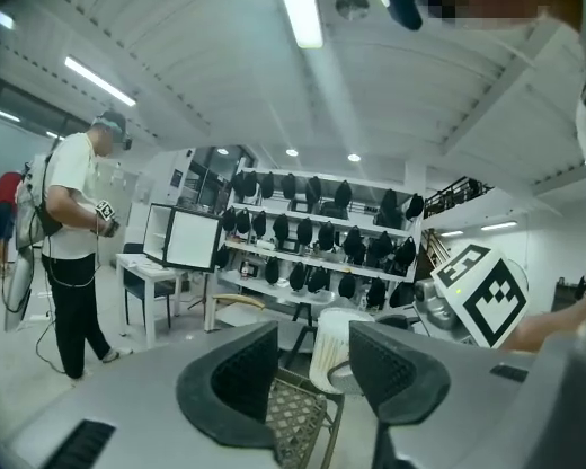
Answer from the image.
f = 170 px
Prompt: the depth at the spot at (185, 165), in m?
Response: 4.183m

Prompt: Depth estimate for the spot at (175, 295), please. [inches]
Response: 69.5in

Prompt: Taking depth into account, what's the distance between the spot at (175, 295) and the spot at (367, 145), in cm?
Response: 329.4cm

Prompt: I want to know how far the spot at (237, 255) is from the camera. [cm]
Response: 194.7cm

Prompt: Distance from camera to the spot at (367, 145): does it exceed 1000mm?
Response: Yes

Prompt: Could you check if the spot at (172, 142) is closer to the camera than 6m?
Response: Yes

